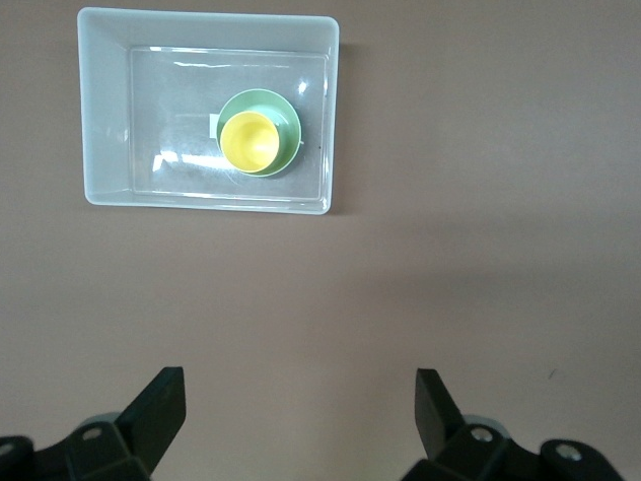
Looking through the camera, the mint-green bowl at <286, 113> is about 56.5 cm away.
Measured from the camera, the yellow cup at <251, 140> is 53.5 cm away.
The camera sees the spot at pixel <124, 324> at a depth of 63.6 cm.
The estimated depth of the spot at pixel <170, 165> from the camera is 60.1 cm.
The distance from the camera to the spot at pixel <33, 27> is 57.5 cm.
In this image, the depth of the spot at pixel <437, 94> is roughly 57.9 cm.
The camera sees the spot at pixel <470, 315> at a depth of 62.4 cm.
